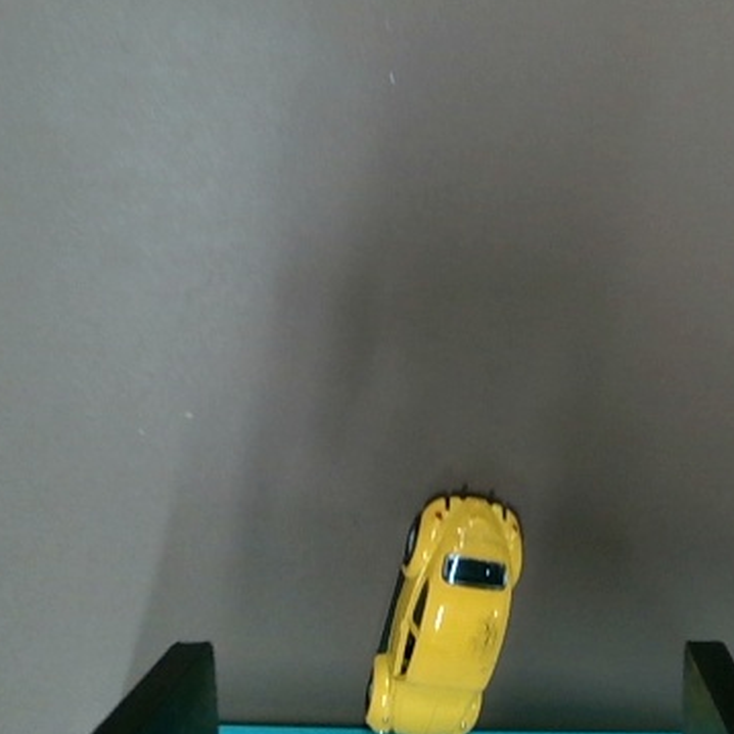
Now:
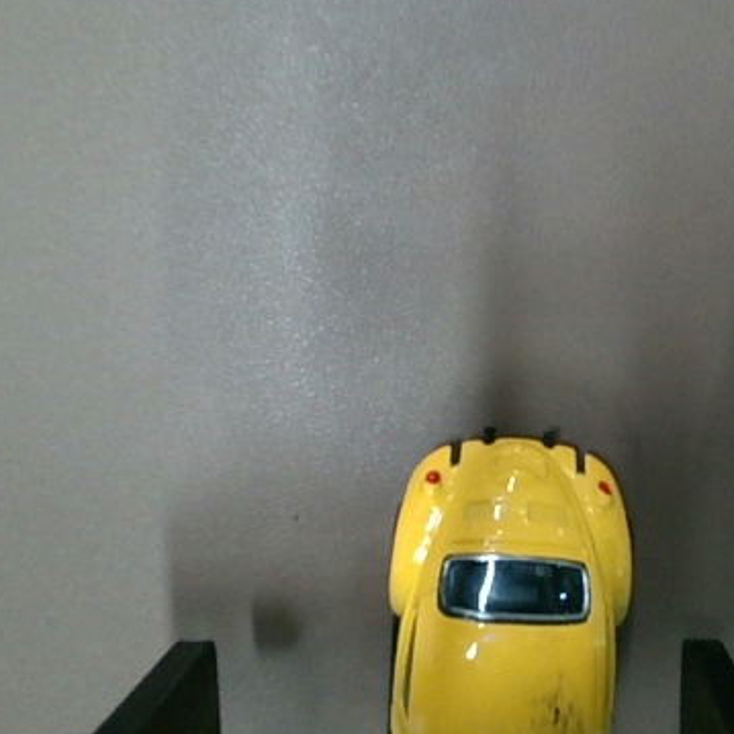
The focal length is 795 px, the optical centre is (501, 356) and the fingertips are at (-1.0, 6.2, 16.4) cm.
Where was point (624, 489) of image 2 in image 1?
[523, 528]
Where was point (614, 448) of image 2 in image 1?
[521, 507]
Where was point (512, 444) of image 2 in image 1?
[474, 501]
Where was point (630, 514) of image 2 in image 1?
[524, 540]
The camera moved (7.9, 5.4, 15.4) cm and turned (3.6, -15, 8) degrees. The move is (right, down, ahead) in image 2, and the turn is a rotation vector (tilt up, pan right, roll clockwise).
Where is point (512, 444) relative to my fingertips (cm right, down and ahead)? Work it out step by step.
Same point in image 1: (474, 501)
Lens distortion: small
With the camera's turn undone = (474, 501) rotated by (-3.6, 15, -8) degrees = (711, 546)
Disparity in x = 711 - 512 = 199 px
Pixels from centre = 711 - 501 = 210 px
Depth = (focal length * move right - pixels from centre * move ahead) / disparity = (795 * 7.9 - 210 * 15.4) / 199 = (6280.5 - 3234) / 199 = 3046.5 / 199 = 15.3 cm
Right of the camera = (x - centre x) * depth / focal length = (512 - 501) * 15.3 / 795 = 0.2 cm
Down from the camera = (y - centre y) * depth / focal length = (444 - 356) * 15.3 / 795 = 1.7 cm
From the fingertips = (right, down, depth) - fingertips = (0.2, 1.7, 15.3) - (-1.0, 6.2, 16.4) = (1.2, -4.5, -1.1) cm
Between the fingers? no
